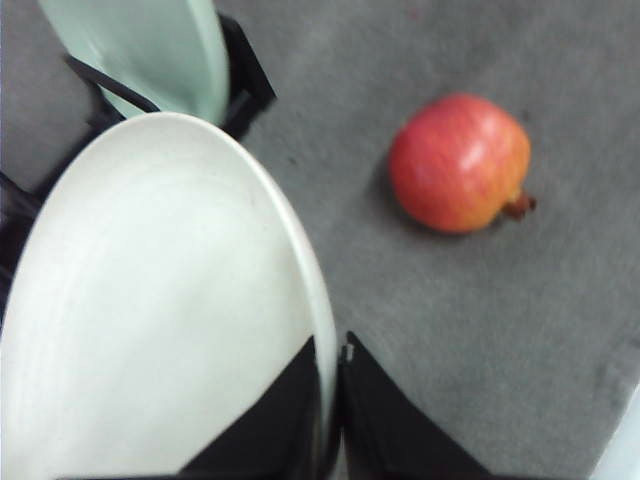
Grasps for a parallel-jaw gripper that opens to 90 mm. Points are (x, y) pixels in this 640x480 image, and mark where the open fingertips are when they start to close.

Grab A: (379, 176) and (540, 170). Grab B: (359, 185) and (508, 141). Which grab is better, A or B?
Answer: A

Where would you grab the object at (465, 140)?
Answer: [[379, 166], [540, 167]]

